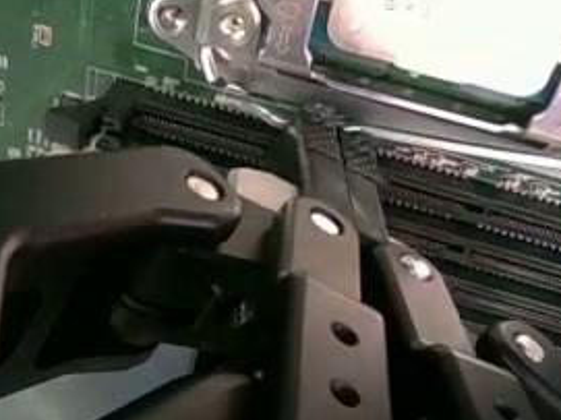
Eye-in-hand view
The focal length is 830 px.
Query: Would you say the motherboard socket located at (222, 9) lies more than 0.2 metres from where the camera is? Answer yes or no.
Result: No
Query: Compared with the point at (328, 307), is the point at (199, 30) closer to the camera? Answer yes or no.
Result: No
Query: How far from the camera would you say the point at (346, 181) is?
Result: Approx. 0.136 metres
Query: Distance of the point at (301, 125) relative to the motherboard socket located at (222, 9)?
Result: Approx. 0.024 metres
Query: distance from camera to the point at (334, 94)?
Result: Approx. 0.153 metres
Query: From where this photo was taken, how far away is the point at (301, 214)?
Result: Approx. 0.114 metres
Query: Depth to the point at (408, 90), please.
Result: Approx. 0.149 metres
